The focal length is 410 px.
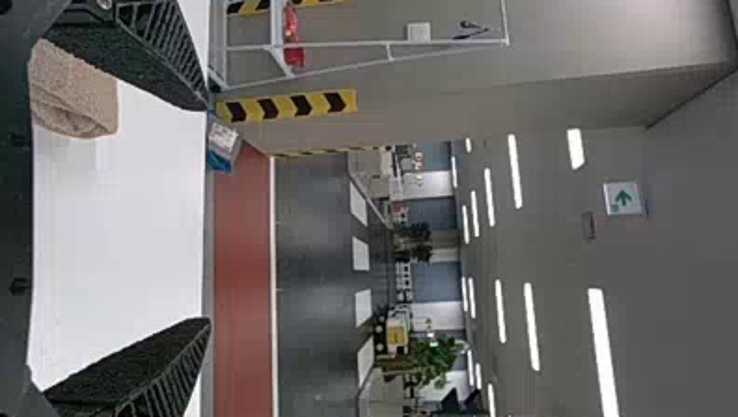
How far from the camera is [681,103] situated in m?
2.372

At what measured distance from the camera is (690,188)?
234.5 cm

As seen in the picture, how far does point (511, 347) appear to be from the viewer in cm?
765.3

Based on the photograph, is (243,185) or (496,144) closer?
(243,185)

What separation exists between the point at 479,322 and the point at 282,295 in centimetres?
828.5

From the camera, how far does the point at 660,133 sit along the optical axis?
2594 millimetres

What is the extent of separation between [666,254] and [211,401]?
115.27 inches

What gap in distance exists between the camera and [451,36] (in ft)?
7.129

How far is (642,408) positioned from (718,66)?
8.174ft

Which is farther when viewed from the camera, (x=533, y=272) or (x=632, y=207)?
(x=533, y=272)

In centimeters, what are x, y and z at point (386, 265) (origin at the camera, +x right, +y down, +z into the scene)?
(51.9, 168.0, 1194.5)

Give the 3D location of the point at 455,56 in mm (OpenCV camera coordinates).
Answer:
(459, -805, 2145)

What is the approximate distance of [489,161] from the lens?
28.886 feet

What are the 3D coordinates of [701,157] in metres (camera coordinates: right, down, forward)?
(1.871, -0.288, 2.247)

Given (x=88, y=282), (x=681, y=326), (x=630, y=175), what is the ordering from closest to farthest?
1. (x=88, y=282)
2. (x=681, y=326)
3. (x=630, y=175)

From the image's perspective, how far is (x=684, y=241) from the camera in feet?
7.955

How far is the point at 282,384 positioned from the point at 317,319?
3.943 ft

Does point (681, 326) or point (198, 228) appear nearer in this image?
point (198, 228)

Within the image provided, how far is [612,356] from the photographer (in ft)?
11.435

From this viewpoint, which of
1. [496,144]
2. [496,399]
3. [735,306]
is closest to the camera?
[735,306]

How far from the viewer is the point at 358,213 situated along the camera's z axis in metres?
7.891

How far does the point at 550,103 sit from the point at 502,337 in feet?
23.132

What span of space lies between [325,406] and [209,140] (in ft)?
11.112
